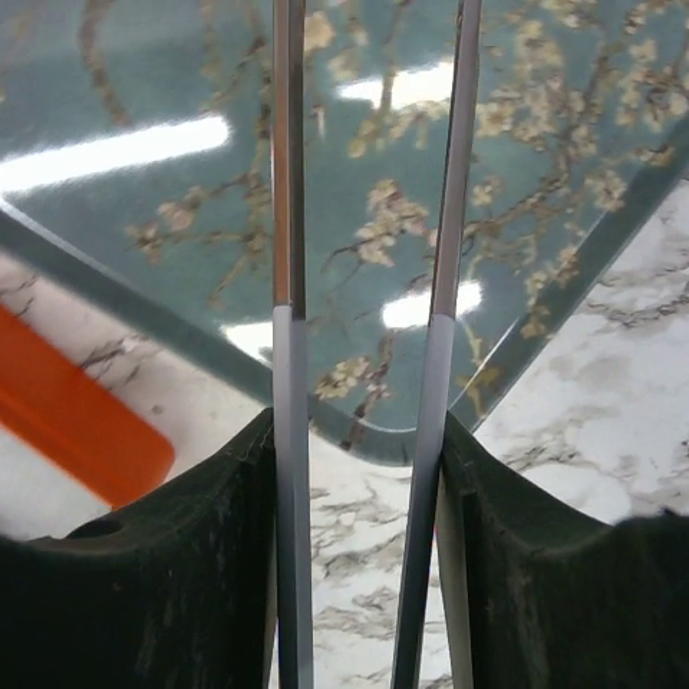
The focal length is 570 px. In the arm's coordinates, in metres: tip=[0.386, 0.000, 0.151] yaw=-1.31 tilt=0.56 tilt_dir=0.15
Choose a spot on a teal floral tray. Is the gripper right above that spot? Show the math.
Teal floral tray: at (96, 129)
Going straight down, the gripper lands at: (357, 305)
Offset right in the image ≈ -0.109 m
Offset up in the image ≈ 0.082 m
Image right, in the arm's axes = (cos(yaw), sin(yaw)) = (cos(-1.31), sin(-1.31)) = (0.258, -0.966)
Image up, in the arm's axes = (-sin(yaw), cos(yaw)) = (0.966, 0.258)
Move = offset right · image right + offset up · image up = -0.109 · (0.258, -0.966) + 0.082 · (0.966, 0.258) = (0.051, 0.126) m
New position = tip + move = (0.386, 0.000) + (0.051, 0.126) = (0.437, 0.126) m
Length of the move = √(0.051² + 0.126²) = 0.136 m
Lined up (within 0.02 m)? 0.136 ≥ 0.02, so no
